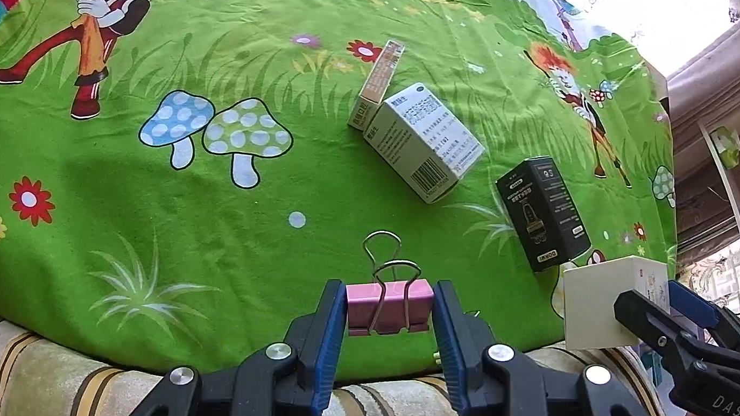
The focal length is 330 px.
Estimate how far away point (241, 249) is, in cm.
16.8
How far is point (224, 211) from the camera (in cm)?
17.1
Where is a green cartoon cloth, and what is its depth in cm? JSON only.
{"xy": [170, 183], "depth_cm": 16.2}
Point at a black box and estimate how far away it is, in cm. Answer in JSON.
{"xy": [549, 227], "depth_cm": 22.4}
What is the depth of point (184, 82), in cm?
19.4
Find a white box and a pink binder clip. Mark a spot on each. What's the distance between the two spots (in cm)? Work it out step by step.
White box: pixel (415, 132), depth ~ 19.9 cm
Pink binder clip: pixel (382, 307), depth ~ 11.2 cm
Difference in the image plane ~ 8.1 cm
Depth difference = 19.9 - 11.2 = 8.7 cm
Total distance = sqrt(difference in the image plane**2 + depth difference**2) = sqrt(8.1**2 + 8.7**2) = 11.9 cm
